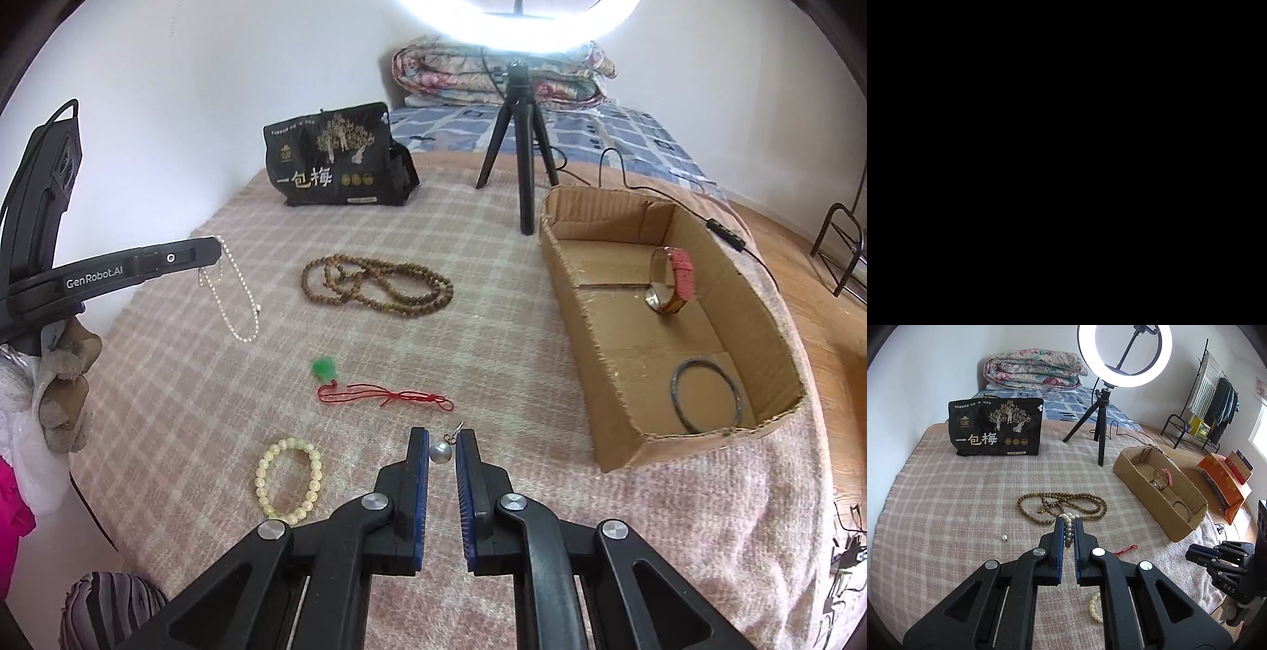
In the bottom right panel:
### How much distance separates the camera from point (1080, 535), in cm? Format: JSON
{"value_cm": 9.7}

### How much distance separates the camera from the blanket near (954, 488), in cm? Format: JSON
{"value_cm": 26.1}

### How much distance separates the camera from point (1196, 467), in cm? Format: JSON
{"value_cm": 132.8}

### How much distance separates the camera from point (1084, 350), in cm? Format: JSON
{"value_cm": 21.7}

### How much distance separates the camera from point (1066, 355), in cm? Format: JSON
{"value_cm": 79.5}

